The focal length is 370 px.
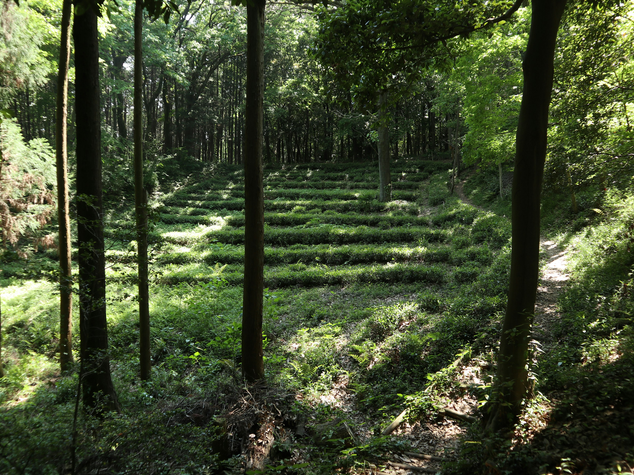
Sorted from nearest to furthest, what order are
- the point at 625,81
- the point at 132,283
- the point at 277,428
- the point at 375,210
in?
1. the point at 277,428
2. the point at 132,283
3. the point at 625,81
4. the point at 375,210

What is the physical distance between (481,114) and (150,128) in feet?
96.7

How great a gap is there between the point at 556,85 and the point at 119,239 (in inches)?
339

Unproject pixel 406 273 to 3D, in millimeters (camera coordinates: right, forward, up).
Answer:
(2910, 12052, -1161)

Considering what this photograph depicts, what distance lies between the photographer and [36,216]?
961cm

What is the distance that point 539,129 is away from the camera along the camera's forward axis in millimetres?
3735

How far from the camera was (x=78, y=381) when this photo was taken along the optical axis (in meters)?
5.65

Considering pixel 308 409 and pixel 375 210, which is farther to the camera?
pixel 375 210

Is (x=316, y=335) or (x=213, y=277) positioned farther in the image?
(x=213, y=277)

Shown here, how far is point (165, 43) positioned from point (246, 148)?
2736 cm

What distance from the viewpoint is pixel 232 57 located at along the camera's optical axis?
35442mm

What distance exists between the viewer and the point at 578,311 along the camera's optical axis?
20.6 feet

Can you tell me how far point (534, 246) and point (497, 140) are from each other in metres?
13.0

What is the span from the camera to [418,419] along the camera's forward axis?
5.05 m

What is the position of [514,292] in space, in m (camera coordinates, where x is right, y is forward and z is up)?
(2.13, 4.00, -0.59)

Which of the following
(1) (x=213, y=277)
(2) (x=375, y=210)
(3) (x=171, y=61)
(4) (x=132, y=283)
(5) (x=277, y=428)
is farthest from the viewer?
(3) (x=171, y=61)

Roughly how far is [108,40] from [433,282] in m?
23.8

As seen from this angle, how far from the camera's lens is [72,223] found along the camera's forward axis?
9.91m

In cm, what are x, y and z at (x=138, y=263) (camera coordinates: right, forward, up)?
(-295, 598, -42)

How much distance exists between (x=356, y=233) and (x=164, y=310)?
894 centimetres

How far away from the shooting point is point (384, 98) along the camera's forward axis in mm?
20451

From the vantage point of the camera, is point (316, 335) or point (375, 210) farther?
point (375, 210)

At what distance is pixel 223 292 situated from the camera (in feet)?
36.8
